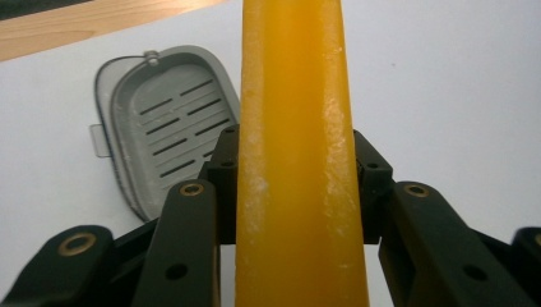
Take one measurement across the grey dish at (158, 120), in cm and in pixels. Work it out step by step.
Actual size ~ 9.4 cm
Opposite edges: (113, 159), (213, 55)
Size in pixels = sqrt((213 - 113)**2 + (159 - 55)**2) = 144 px
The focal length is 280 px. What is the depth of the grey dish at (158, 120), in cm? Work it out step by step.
Distance from the camera = focal length * actual size / size in pixels = 280 * 9.4 / 144 = 18.3 cm
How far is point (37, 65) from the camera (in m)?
0.221
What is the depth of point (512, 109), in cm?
27.3
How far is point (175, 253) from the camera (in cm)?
5.6
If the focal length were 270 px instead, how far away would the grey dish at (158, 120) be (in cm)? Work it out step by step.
Distance from the camera = focal length * actual size / size in pixels = 270 * 9.4 / 144 = 17.6 cm
